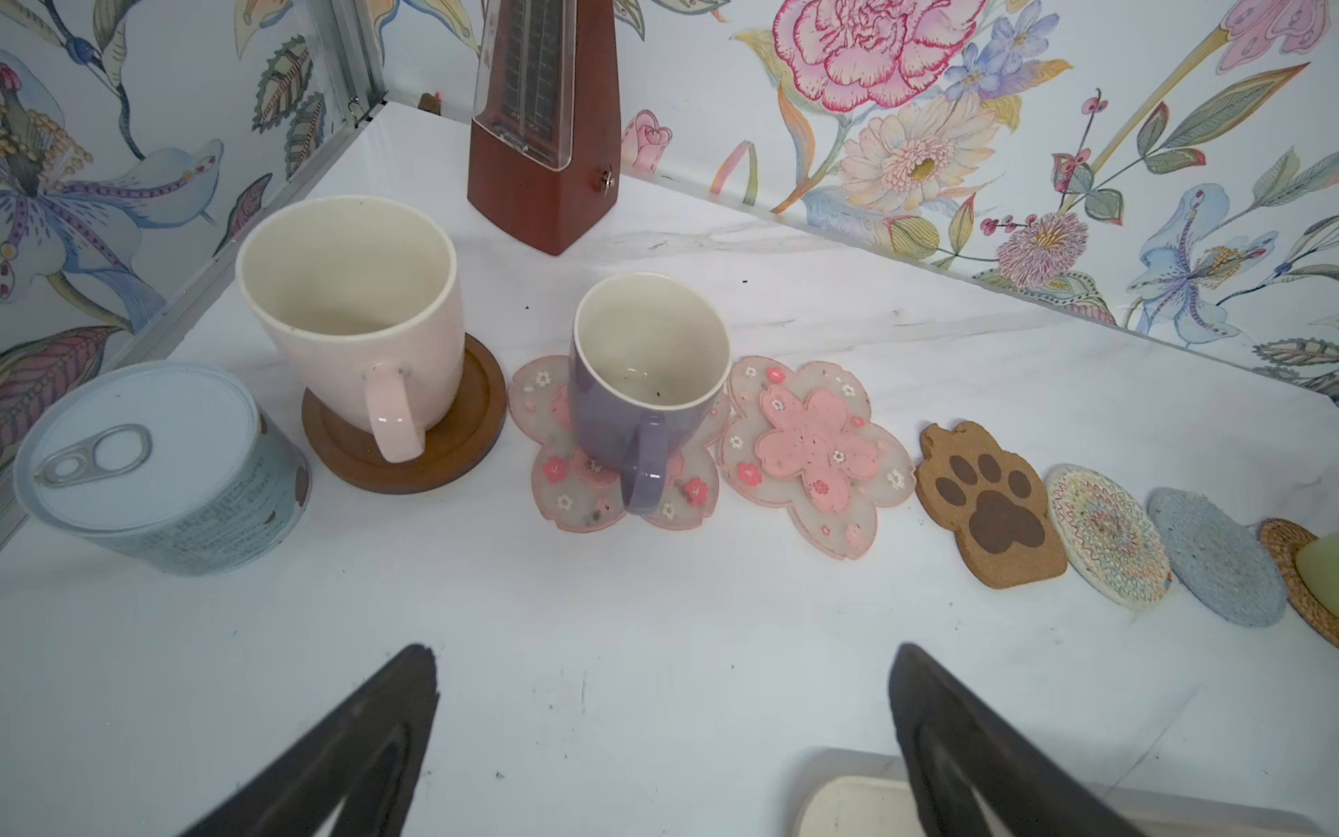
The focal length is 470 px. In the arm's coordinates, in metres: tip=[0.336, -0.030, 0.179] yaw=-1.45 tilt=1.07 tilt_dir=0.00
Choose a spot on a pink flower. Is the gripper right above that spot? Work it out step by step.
Pink flower: at (558, 470)
Where the gripper would land: (582, 719)
Gap right in the image ~ -0.025 m
Gap up in the image ~ 0.122 m
Image right, in the arm's axes = (cos(yaw), sin(yaw)) = (cos(-1.45), sin(-1.45)) = (0.121, -0.993)
Image up, in the arm's axes = (-sin(yaw), cos(yaw)) = (0.993, 0.121)
Move = gap right * image right + gap up * image up = -0.025 * (0.121, -0.993) + 0.122 * (0.993, 0.121) = (0.118, 0.040) m
Goal = tip + move = (0.336, -0.030) + (0.118, 0.040) = (0.454, 0.010) m
Length of the move = sqrt(0.118**2 + 0.040**2) = 0.125 m
Lined up (within 0.02 m)? 0.125 >= 0.02, so no
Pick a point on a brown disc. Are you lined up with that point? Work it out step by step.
Brown disc: at (465, 450)
Where the gripper would land: (582, 719)
Gap right in the image ~ -0.081 m
Gap up in the image ~ 0.125 m
Image right, in the arm's axes = (cos(yaw), sin(yaw)) = (cos(-1.45), sin(-1.45)) = (0.121, -0.993)
Image up, in the arm's axes = (-sin(yaw), cos(yaw)) = (0.993, 0.121)
Move = gap right * image right + gap up * image up = -0.081 * (0.121, -0.993) + 0.125 * (0.993, 0.121) = (0.114, 0.096) m
Goal = tip + move = (0.336, -0.030) + (0.114, 0.096) = (0.450, 0.066) m
Length of the move = sqrt(0.114**2 + 0.096**2) = 0.149 m
Lined up (within 0.02 m)? 0.149 >= 0.02, so no
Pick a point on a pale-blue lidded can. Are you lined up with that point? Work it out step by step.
Pale-blue lidded can: at (153, 470)
Where the gripper would land: (582, 719)
Gap right in the image ~ -0.184 m
Gap up in the image ~ 0.077 m
Image right, in the arm's axes = (cos(yaw), sin(yaw)) = (cos(-1.45), sin(-1.45)) = (0.121, -0.993)
Image up, in the arm's axes = (-sin(yaw), cos(yaw)) = (0.993, 0.121)
Move = gap right * image right + gap up * image up = -0.184 * (0.121, -0.993) + 0.077 * (0.993, 0.121) = (0.054, 0.192) m
Goal = tip + move = (0.336, -0.030) + (0.054, 0.192) = (0.390, 0.162) m
Length of the move = sqrt(0.054**2 + 0.192**2) = 0.199 m
Lined up (within 0.02 m)? 0.199 >= 0.02, so no
